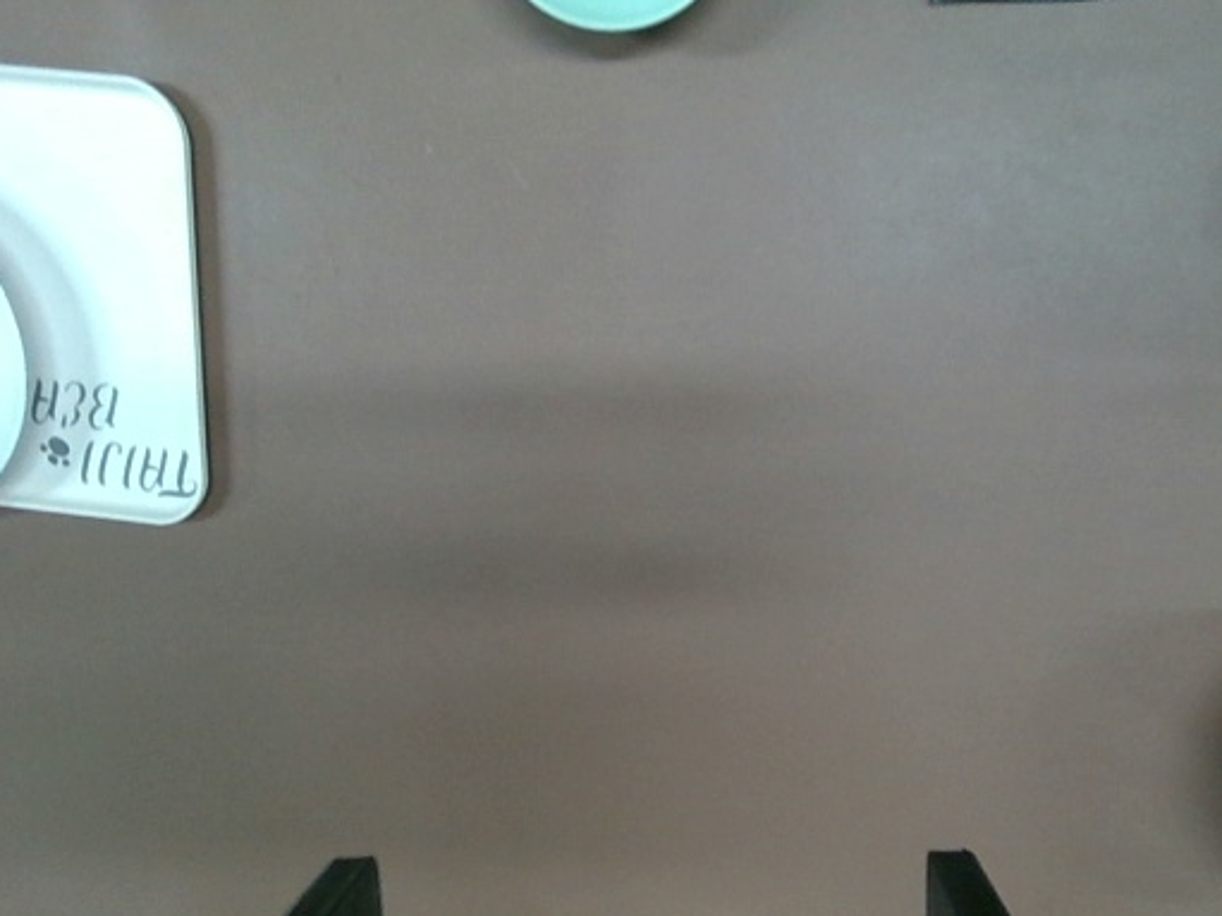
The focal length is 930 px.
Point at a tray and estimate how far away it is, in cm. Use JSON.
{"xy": [68, 161], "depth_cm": 54.6}
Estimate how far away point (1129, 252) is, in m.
0.503
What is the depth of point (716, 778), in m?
0.613
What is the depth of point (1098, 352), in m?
0.519
